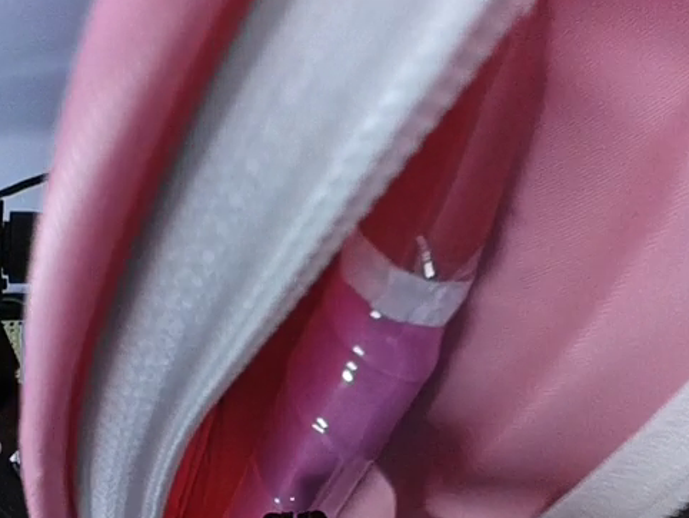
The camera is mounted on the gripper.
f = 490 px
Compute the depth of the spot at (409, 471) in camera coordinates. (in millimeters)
99 mm or so.

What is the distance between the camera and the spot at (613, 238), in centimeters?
Approximately 6.9 cm.

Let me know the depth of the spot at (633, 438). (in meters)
0.064 m.

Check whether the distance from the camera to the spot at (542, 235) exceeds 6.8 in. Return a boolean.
false

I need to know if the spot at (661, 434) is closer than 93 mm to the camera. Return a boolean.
true

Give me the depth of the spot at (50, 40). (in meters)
I'd estimate 0.434 m.

